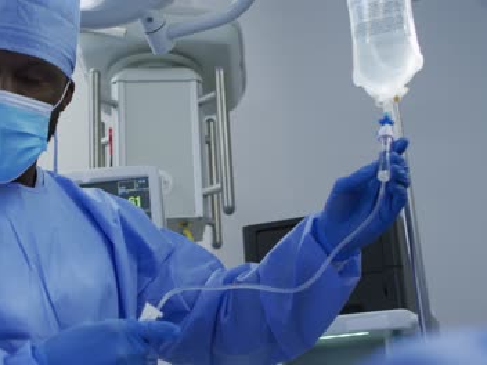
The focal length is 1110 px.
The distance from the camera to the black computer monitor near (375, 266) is 2.27 m.
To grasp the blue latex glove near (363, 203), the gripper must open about 0.10 m.
